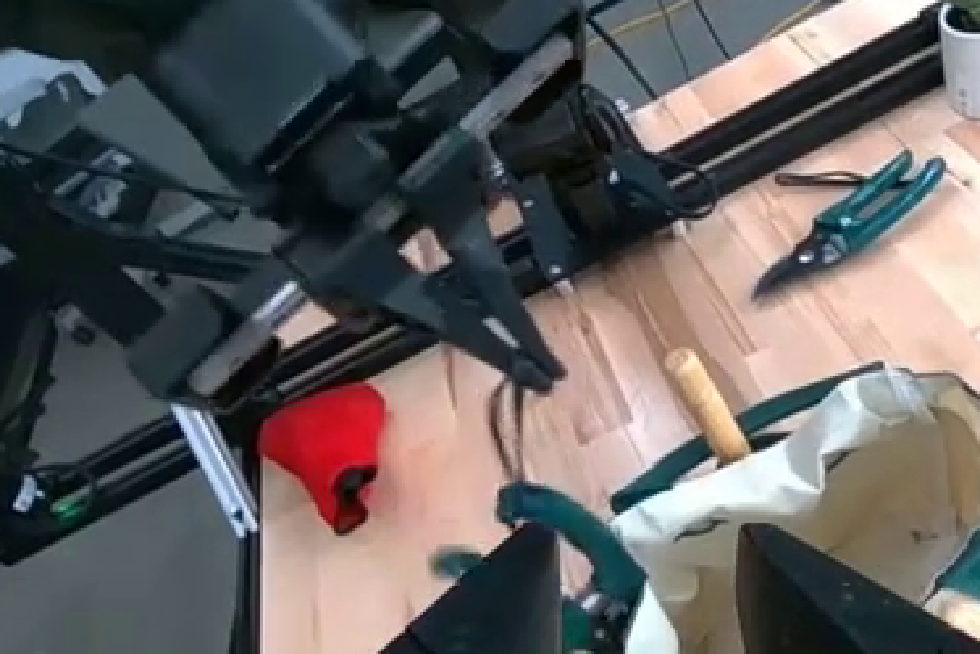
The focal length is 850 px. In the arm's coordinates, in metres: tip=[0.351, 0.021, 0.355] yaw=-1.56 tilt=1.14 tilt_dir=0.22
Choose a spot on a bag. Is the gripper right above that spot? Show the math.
Bag: pixel (899, 481)
Where the gripper would land: below the image
Gap right in the image ≈ 0.030 m
Gap up in the image ≈ 0.187 m
Image right, in the arm's axes = (cos(yaw), sin(yaw)) = (cos(-1.56), sin(-1.56)) = (0.011, -1.000)
Image up, in the arm's axes = (-sin(yaw), cos(yaw)) = (1.000, 0.011)
Move = gap right × image right + gap up × image up = 0.030 × (0.011, -1.000) + 0.187 × (1.000, 0.011) = (0.187, -0.028) m
Target = tip + move = (0.351, 0.021) + (0.187, -0.028) = (0.538, -0.007) m
Length of the move = √(0.187² + (-0.028)²) = 0.189 m
Lined up (within 0.02 m)? 0.189 ≥ 0.02, so no
